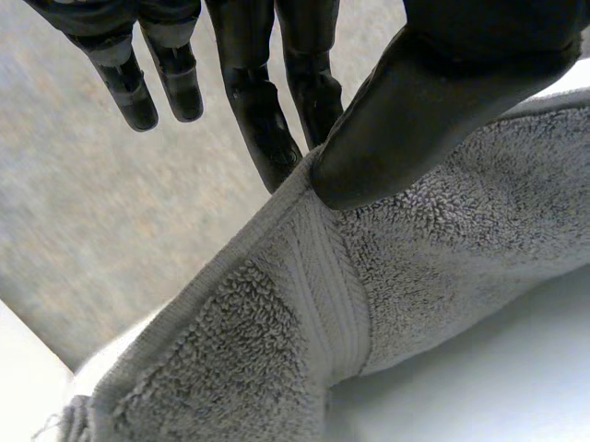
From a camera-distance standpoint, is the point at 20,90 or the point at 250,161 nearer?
the point at 20,90

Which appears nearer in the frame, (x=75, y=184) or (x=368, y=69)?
(x=75, y=184)

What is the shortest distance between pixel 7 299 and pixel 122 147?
1.082 ft

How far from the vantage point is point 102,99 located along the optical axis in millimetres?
633

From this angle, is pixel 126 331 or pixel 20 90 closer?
pixel 20 90

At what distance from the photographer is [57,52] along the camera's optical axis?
596 millimetres

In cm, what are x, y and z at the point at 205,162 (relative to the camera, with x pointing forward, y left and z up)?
(71.9, 18.0, 12.3)

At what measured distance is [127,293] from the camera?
69.9cm

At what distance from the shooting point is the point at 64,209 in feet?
2.09

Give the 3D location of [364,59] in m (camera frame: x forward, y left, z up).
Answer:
(0.821, -0.157, 0.376)

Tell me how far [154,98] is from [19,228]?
1.068ft

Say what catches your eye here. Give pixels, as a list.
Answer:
- cloth (370, 276)

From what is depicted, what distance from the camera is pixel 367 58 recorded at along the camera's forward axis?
32.43 inches

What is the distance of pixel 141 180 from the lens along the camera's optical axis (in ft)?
2.22

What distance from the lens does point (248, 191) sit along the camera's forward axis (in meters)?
0.76

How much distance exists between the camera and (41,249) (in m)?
0.63

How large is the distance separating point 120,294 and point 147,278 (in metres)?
0.06

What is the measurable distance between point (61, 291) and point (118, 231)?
5.75 inches
